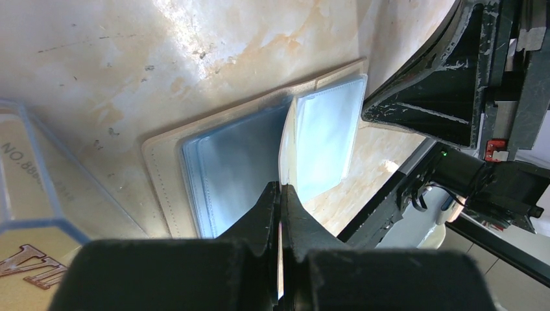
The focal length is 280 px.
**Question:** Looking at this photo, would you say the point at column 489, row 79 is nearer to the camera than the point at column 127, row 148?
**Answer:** nope

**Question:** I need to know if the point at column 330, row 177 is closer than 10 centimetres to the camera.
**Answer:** nope

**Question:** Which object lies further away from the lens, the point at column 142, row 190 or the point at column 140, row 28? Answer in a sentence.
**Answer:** Looking at the point at column 142, row 190 and the point at column 140, row 28, the one further back is the point at column 142, row 190.

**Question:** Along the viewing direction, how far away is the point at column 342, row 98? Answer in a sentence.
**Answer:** The estimated depth of the point at column 342, row 98 from the camera is 18.8 centimetres.

